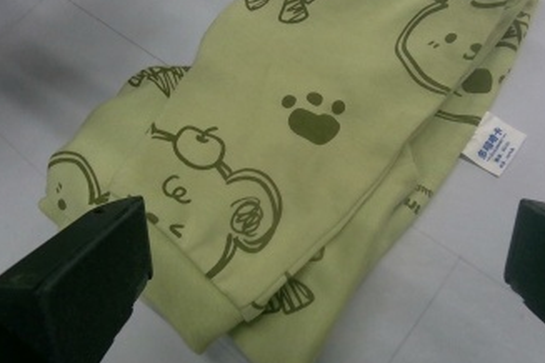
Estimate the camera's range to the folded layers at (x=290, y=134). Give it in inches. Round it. around 6 in
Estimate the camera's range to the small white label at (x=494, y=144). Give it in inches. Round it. around 7 in
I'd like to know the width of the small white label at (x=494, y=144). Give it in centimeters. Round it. around 2 cm
